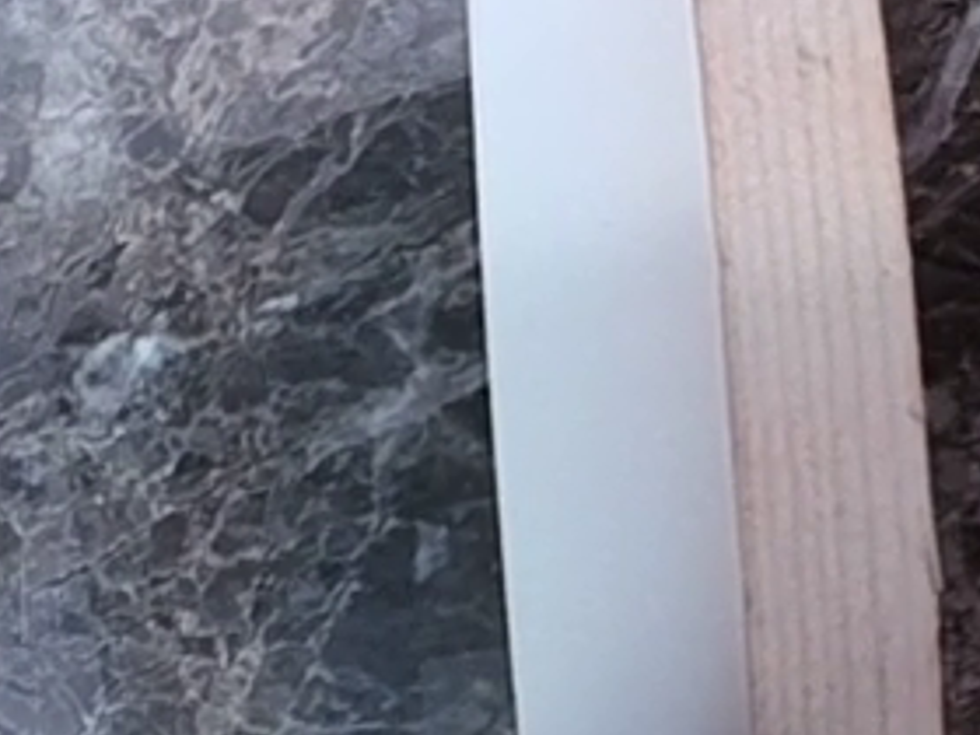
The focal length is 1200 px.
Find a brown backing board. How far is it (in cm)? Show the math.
Pixel: (810, 222)
Edge pixels: (743, 541), (928, 527)
Apparent size = sqrt((928 - 743)^2 + (541 - 527)^2) = 186 px
True size ≈ 1.5 cm
Depth = focal length * true size / apparent size = 1200 * 1.5 / 186 = 9.7 cm
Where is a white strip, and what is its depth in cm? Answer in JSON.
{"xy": [642, 407], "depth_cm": 10.5}
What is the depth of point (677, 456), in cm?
10.3
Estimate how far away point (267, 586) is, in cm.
13.0
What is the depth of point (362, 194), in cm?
12.5
